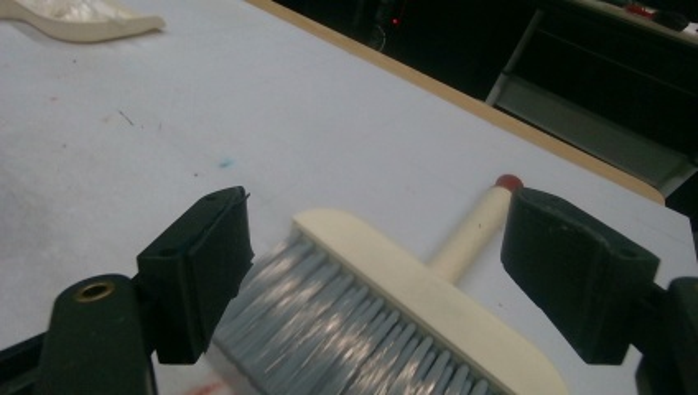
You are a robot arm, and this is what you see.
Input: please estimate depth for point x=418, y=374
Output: 15.7 centimeters
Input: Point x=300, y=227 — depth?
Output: 19.8 centimeters
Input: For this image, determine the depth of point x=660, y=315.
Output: 6.2 centimeters
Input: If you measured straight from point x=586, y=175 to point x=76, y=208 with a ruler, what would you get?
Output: 42.4 centimeters
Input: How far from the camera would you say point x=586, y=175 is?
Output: 35.8 centimeters
